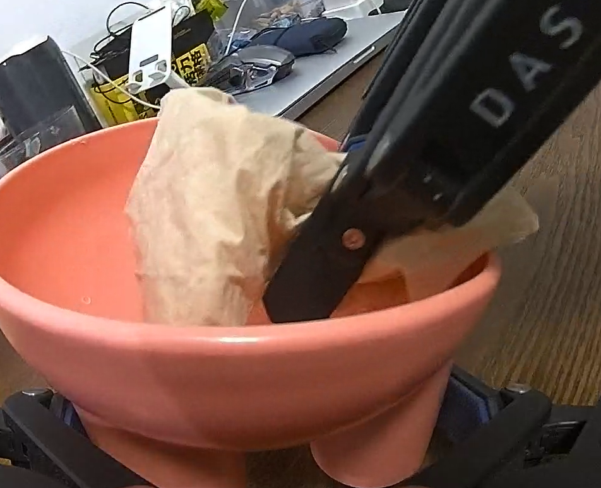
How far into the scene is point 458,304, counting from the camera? Maybe 7.4 centimeters.
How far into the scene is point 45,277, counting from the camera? Maybe 12.5 centimeters.
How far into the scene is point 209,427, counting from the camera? Maybe 7.0 centimeters.
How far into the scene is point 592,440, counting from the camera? Maybe 7.0 centimeters.
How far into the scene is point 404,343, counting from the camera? Maybe 6.9 centimeters.
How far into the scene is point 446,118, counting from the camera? Maybe 6.4 centimeters.
